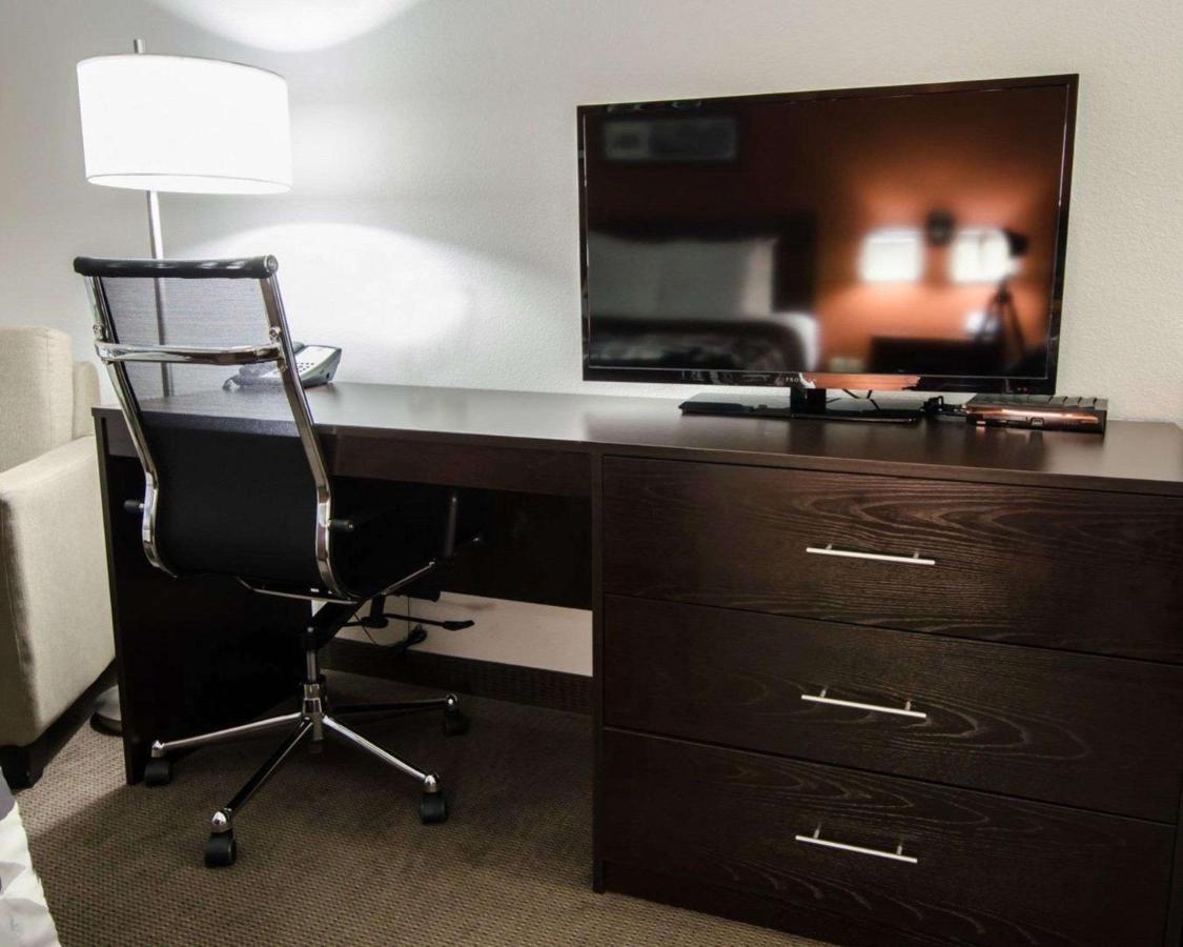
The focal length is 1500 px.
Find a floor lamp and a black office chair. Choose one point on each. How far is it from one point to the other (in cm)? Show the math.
Floor lamp: pixel (178, 148), depth ≈ 286.0 cm
Black office chair: pixel (255, 489), depth ≈ 260.6 cm
Difference across the image ≈ 68.0 cm
Depth difference = 286.0 - 260.6 = 25.4 cm
Distance = √(difference across the image² + depth difference²) = √(68.0² + 25.4²) = 72.6 cm
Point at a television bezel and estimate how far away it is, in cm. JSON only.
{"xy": [849, 378], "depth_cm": 262.3}
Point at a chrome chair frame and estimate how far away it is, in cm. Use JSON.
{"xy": [325, 527], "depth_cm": 257.6}
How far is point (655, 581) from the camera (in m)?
2.420
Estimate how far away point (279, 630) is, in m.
3.262
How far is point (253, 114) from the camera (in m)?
2.914
